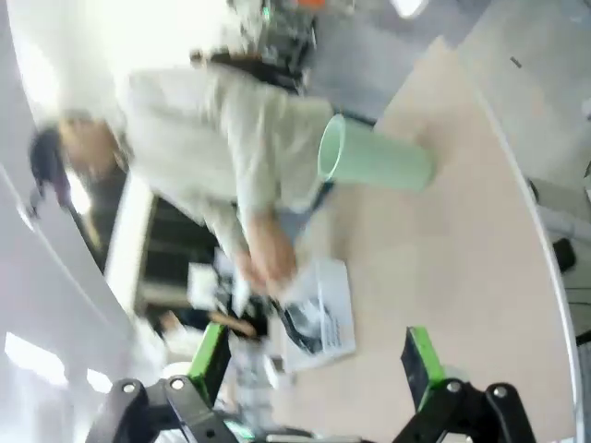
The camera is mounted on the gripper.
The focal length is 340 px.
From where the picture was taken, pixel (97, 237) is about 4336mm away.
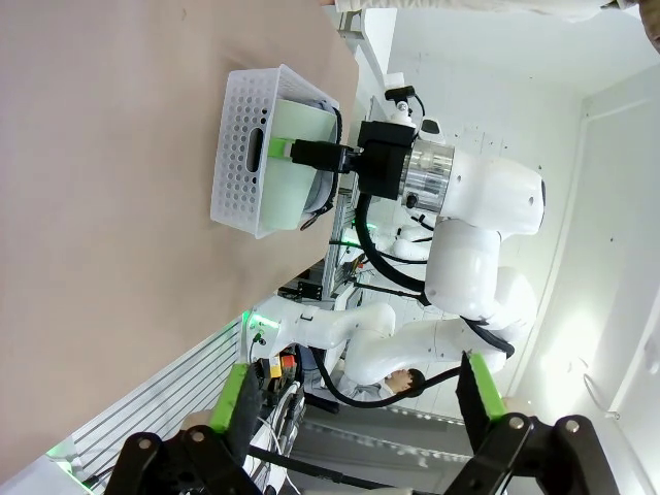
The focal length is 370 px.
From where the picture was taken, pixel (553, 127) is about 2904mm away.
